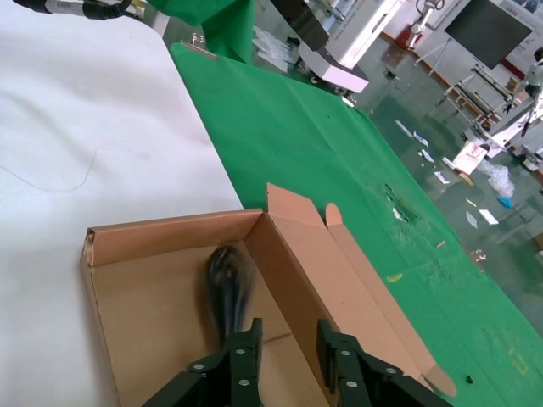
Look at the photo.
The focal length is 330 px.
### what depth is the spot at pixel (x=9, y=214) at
267 mm

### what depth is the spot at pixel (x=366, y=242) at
546 mm

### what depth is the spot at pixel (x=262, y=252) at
364 mm

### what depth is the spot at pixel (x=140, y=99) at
459 mm

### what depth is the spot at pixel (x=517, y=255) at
3217 mm

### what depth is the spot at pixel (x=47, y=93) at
372 mm

